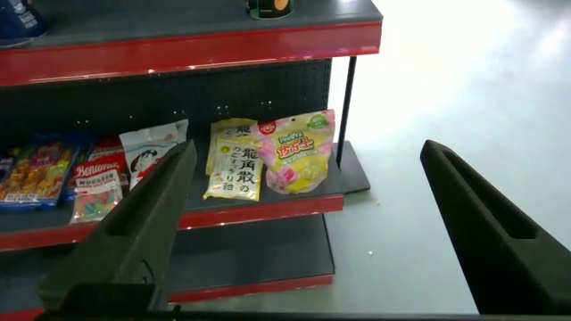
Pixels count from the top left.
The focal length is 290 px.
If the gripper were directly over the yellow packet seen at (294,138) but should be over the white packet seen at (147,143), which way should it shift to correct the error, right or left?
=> left
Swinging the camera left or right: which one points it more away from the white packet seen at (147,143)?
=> right
